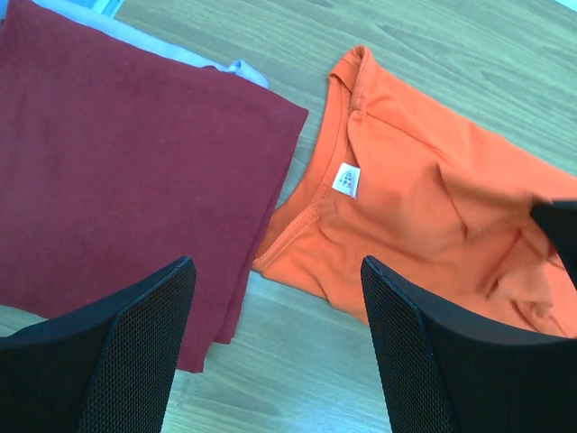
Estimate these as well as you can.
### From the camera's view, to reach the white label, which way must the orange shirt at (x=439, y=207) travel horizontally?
Left.

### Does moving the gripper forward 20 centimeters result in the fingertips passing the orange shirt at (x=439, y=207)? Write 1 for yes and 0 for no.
1

